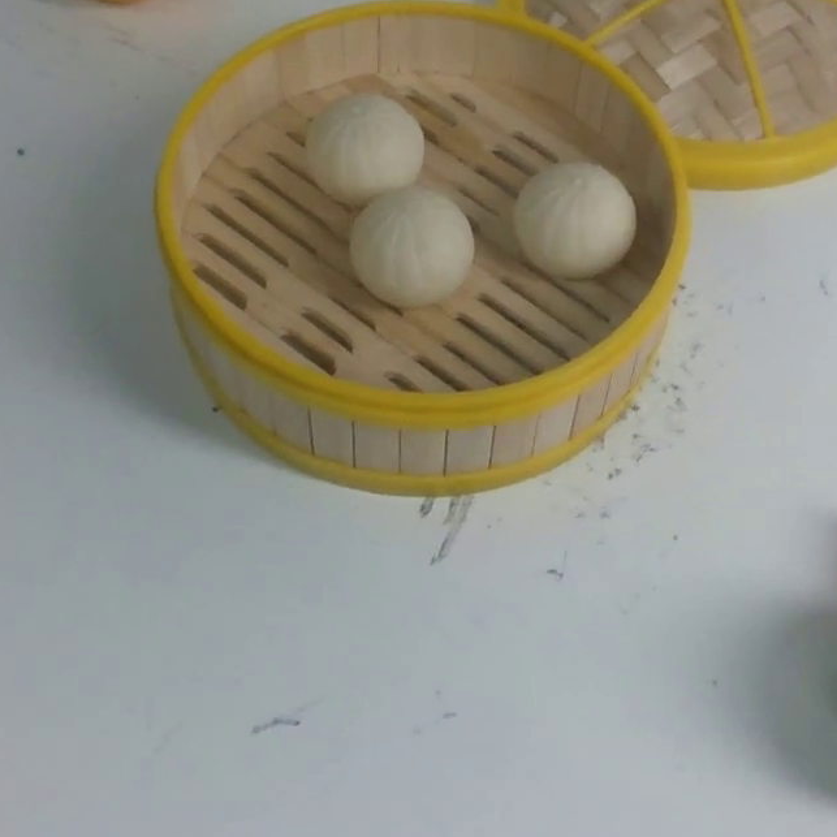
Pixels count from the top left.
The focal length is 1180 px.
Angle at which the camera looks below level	56°
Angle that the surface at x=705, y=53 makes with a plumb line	73°
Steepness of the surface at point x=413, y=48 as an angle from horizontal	85°
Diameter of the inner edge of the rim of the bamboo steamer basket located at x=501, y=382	0.21 m
